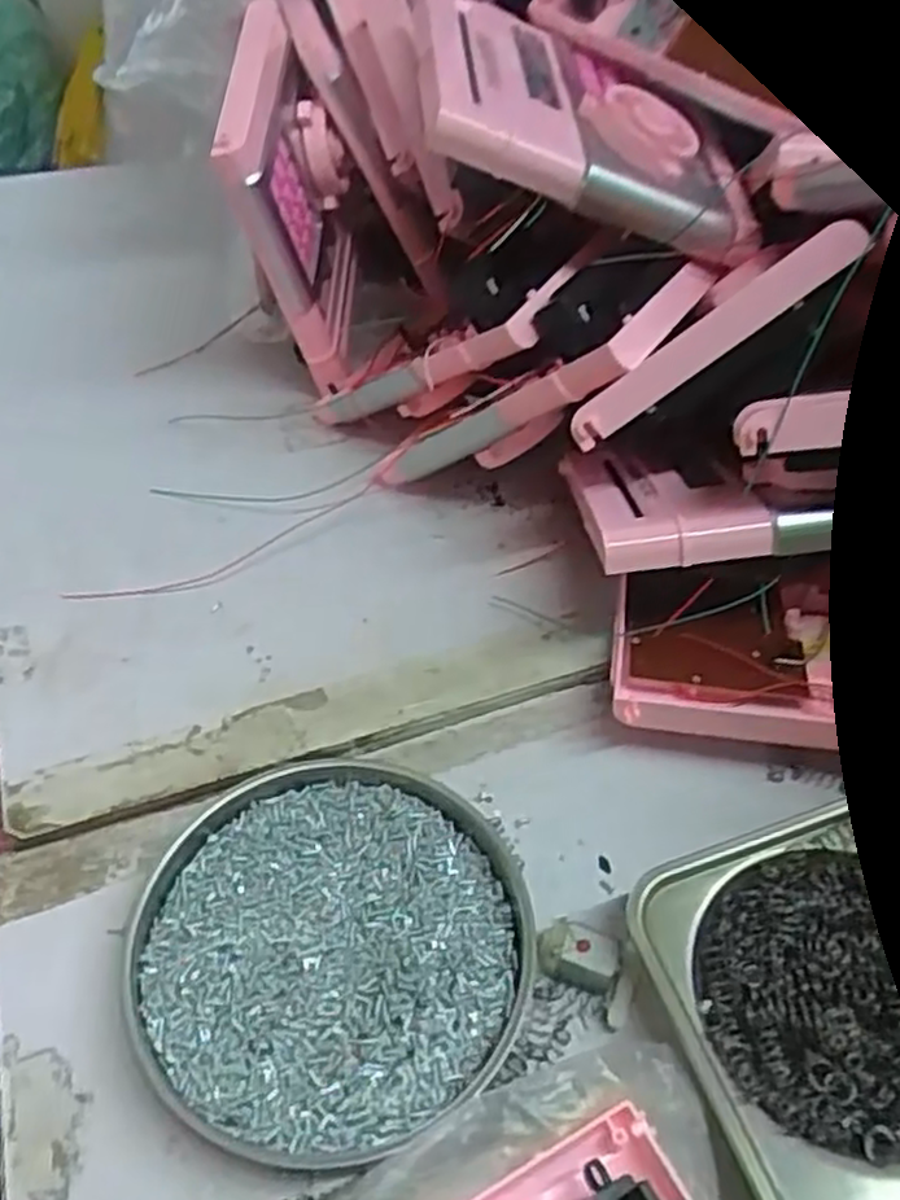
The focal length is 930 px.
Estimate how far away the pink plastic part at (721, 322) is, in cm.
36.6
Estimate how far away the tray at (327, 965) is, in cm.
32.7
